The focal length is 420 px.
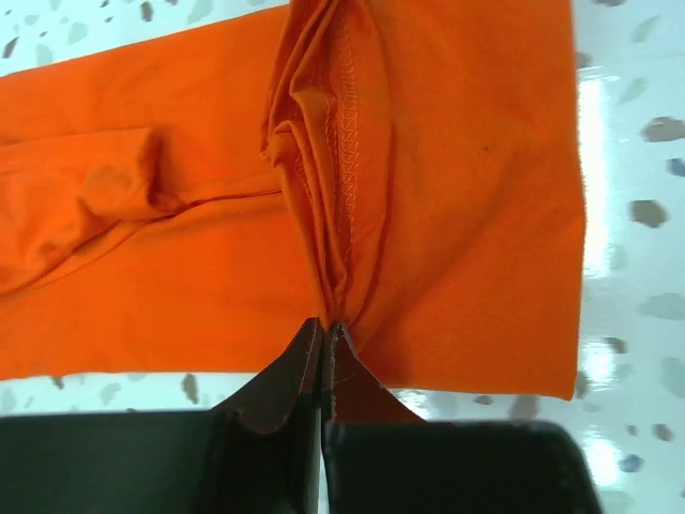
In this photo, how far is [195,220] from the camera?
0.240 m

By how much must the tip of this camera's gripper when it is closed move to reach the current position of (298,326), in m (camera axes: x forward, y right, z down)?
(0.079, -0.020, 0.011)

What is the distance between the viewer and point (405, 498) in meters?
0.029

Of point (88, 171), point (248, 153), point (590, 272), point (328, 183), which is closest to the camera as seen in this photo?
point (328, 183)

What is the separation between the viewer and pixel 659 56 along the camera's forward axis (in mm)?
194

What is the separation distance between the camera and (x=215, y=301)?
24.2 centimetres

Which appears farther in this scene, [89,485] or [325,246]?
[325,246]

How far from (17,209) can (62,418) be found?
312mm

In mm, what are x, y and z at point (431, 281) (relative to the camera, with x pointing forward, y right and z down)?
(197, 39, 10)

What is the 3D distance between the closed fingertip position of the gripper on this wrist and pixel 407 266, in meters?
0.062

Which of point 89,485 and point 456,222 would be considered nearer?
point 89,485

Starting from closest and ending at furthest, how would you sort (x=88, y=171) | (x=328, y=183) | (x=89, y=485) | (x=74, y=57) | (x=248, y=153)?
1. (x=89, y=485)
2. (x=328, y=183)
3. (x=248, y=153)
4. (x=88, y=171)
5. (x=74, y=57)

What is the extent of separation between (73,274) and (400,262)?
220 millimetres

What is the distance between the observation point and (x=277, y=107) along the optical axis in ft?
0.610

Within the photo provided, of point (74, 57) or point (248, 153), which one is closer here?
point (248, 153)

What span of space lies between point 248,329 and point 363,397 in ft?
0.547

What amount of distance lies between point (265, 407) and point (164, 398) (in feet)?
0.721

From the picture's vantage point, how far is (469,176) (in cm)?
19.1

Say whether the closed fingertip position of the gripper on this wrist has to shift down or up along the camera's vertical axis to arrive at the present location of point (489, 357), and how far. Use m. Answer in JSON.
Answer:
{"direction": "down", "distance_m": 0.021}

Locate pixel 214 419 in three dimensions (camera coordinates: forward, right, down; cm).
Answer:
(3.5, -1.1, 1.4)

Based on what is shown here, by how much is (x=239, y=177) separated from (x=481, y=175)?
0.430 feet

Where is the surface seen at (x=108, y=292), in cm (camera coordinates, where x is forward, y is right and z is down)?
(26.4, -15.4, 2.1)

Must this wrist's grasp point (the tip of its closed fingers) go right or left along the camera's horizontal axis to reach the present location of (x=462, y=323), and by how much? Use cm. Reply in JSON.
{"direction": "right", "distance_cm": 6.2}

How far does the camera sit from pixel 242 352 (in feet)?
0.785

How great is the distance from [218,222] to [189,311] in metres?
0.056

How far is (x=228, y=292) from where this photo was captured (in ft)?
0.785

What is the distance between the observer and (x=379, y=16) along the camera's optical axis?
0.196 meters
